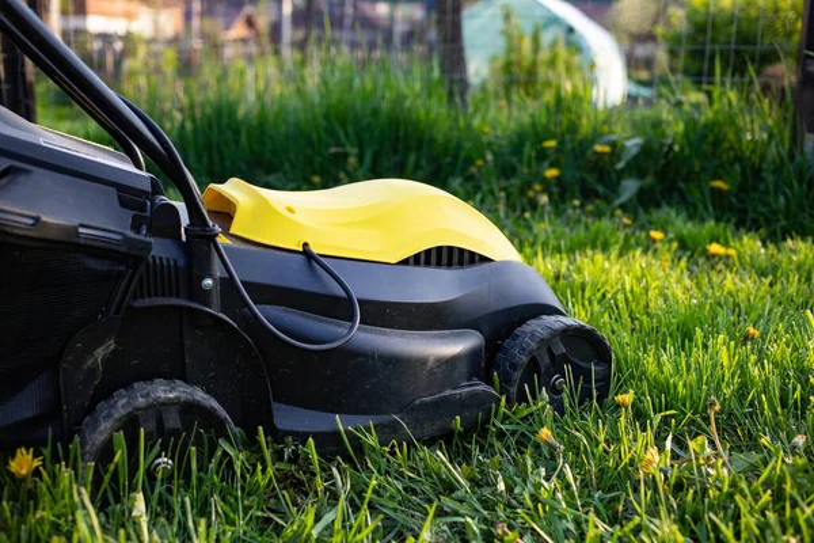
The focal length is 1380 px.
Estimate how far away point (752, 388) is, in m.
1.50
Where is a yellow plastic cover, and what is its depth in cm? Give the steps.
Pixel: (358, 219)
Edges: (206, 208), (510, 243)
Size in the image = √((510 - 206)² + (243 - 208)²) = 306 px
Actual size ≈ 32.3 cm
Distance from the camera = focal length × actual size / size in the image = 1380 × 32.3 / 306 = 145.7 cm
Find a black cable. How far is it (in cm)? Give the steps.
Pixel: (228, 265)
Edges: (120, 97), (337, 346)
Size in the image = √((337 - 120)² + (346 - 97)²) = 330 px
Actual size ≈ 31.6 cm
Distance from the camera = focal length × actual size / size in the image = 1380 × 31.6 / 330 = 132.1 cm
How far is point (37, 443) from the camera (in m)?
1.28
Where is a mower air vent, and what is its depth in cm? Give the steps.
Pixel: (445, 258)
Edges: (399, 262), (489, 258)
Size in the image = √((489 - 399)² + (262 - 258)²) = 90 px
Actual size ≈ 9.7 cm
Distance from the camera = focal length × actual size / size in the image = 1380 × 9.7 / 90 = 148.7 cm
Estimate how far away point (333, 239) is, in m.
1.43
